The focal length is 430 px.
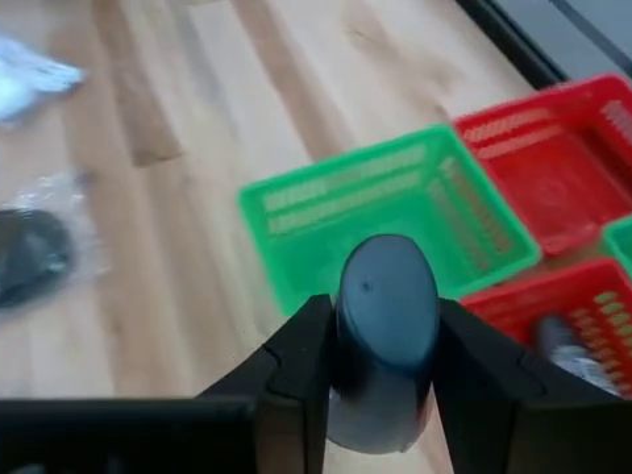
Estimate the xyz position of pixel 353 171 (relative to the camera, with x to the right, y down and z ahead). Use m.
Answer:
(0.026, -0.044, 0.289)

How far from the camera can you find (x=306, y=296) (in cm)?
29.1

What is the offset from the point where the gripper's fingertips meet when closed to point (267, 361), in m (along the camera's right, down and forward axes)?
(-0.025, 0.001, -0.038)

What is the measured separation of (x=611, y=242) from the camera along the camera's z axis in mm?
246

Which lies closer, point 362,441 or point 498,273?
point 362,441

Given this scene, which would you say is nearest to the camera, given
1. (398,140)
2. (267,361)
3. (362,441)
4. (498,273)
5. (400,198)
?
(267,361)

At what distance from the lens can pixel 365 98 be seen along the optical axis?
0.383m

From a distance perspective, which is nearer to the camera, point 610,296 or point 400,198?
point 610,296

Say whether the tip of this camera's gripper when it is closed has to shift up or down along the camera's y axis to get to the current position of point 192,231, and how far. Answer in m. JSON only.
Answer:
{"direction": "up", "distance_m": 0.023}

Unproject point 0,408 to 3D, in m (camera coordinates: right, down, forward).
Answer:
(-0.026, 0.014, 0.037)

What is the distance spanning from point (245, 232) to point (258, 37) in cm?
21.7

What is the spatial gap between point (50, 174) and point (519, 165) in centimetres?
37.0

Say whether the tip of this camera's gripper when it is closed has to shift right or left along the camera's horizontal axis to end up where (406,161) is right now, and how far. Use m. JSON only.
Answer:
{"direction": "right", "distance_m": 0.047}

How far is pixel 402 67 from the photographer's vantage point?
0.402 m

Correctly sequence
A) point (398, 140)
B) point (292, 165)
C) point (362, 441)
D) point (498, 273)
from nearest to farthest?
1. point (362, 441)
2. point (498, 273)
3. point (398, 140)
4. point (292, 165)

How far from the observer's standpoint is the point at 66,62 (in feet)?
1.303

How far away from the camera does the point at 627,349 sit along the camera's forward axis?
23.9 cm

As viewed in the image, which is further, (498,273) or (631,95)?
(631,95)

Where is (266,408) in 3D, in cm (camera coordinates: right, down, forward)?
(-0.5, 1.7, 4.3)

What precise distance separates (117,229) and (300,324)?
10.60 inches

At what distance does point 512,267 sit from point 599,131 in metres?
0.186

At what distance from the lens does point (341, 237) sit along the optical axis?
1.022 ft

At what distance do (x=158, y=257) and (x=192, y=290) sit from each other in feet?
0.120

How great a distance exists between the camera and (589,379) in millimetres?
235

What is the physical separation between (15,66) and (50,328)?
0.239m

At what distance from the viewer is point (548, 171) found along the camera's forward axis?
1.115ft

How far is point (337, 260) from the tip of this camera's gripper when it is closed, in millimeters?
195
